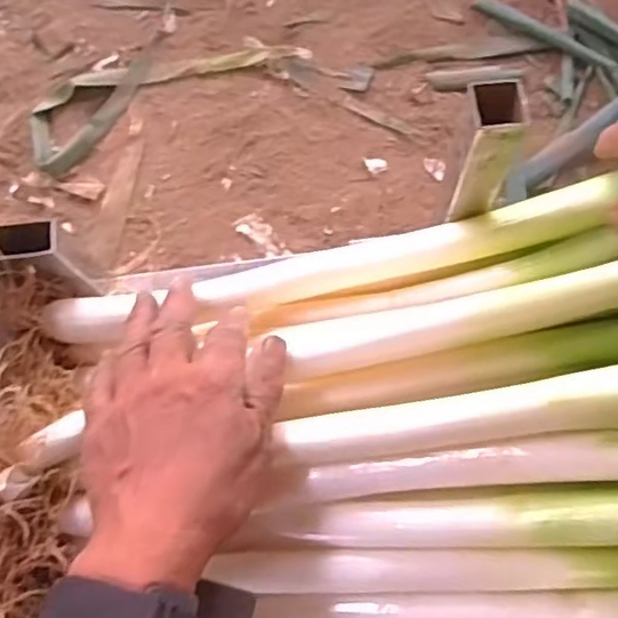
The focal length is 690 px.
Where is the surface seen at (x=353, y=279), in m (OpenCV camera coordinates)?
(0.028, -0.019, 0.399)

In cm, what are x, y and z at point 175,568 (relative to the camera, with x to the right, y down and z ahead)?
(-4.9, 9.8, 27.4)

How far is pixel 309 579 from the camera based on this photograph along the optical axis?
1.147 ft

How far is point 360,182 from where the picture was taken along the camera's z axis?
73.8 cm

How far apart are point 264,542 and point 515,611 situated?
12.3 cm

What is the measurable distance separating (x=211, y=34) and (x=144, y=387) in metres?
0.581

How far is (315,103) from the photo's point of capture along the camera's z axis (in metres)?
0.765

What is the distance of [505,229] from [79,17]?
634 millimetres

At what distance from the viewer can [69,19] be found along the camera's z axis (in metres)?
0.798

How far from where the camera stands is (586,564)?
0.998ft

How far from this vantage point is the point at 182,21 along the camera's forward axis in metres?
0.790

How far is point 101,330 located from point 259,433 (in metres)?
0.131

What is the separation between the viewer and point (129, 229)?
0.726 metres

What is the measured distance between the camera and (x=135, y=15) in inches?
31.27

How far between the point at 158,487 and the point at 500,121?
8.49 inches

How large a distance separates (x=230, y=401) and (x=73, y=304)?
142 mm

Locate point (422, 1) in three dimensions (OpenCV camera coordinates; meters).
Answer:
(0.139, -0.369, 0.792)

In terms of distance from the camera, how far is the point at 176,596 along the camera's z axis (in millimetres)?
267
